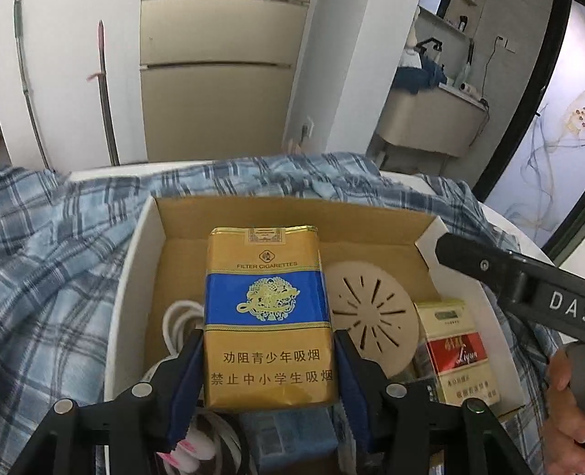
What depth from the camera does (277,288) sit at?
0.116 m

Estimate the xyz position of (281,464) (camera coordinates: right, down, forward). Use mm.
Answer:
(-3, 102, 97)

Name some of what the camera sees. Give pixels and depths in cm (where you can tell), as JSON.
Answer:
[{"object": "white cable", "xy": [179, 316]}, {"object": "open cardboard box", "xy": [289, 215], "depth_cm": 20.9}]

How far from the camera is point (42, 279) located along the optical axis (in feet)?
0.436

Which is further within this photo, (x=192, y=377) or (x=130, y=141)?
(x=130, y=141)

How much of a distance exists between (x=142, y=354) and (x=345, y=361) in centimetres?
11.0

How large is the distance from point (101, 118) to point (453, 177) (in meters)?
2.337

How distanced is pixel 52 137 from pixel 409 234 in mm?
1680

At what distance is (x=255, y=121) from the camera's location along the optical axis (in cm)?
97.5

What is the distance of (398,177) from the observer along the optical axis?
36.8 centimetres

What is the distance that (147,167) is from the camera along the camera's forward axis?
27.0 cm

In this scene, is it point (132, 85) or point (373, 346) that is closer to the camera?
point (373, 346)

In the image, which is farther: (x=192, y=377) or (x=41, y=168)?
(x=41, y=168)

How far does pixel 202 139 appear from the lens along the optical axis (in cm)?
95.6

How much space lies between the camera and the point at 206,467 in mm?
85

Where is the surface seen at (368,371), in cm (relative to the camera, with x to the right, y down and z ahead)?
(2.6, 4.4, 8.4)

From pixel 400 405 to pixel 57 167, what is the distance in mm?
1816

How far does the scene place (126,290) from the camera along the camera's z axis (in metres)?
0.122
